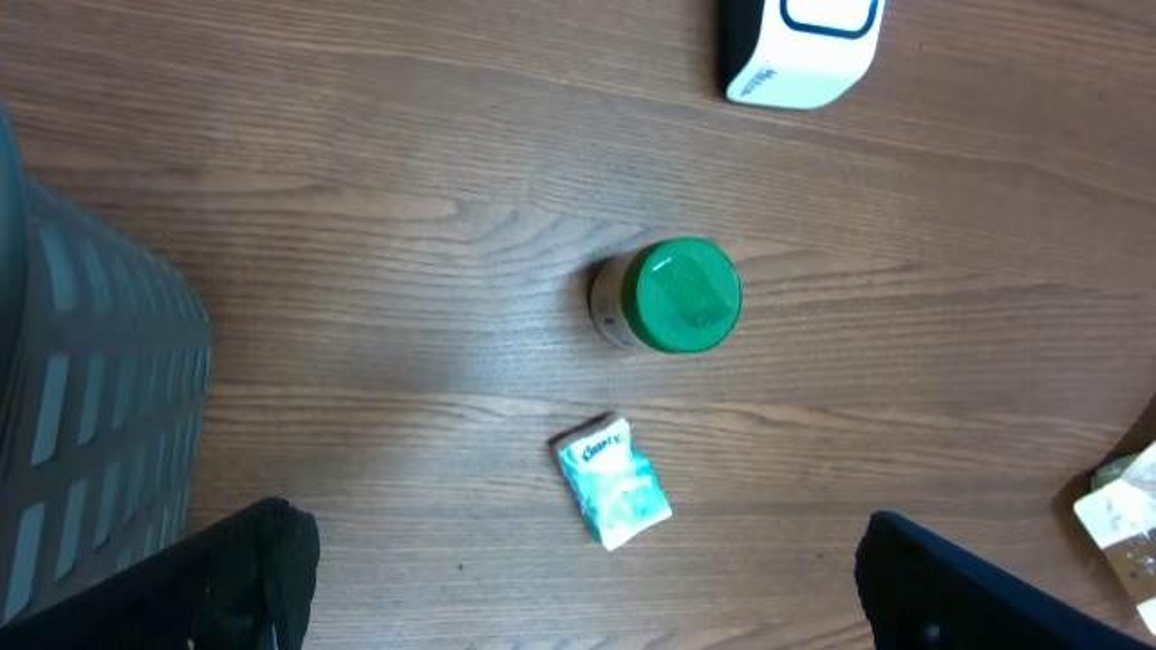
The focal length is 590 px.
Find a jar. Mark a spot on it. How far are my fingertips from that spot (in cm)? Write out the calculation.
Where the fingertips would meet: pixel (573, 534), depth ≈ 9.5 cm
Jar: pixel (669, 287), depth ≈ 32.1 cm
Ahead = object depth − fingertip depth = 32.1 − 9.5 = 22.6 cm
Right of the fingertips ≈ 5.0 cm
Down from the fingertips ≈ -5.5 cm
Straight-line distance = √(ahead² + right² + down²) = √(22.6² + 5.0² + (-5.5)²) = 23.8 cm
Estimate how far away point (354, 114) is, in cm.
35.8
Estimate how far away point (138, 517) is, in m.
0.217
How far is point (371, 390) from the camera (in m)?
0.360
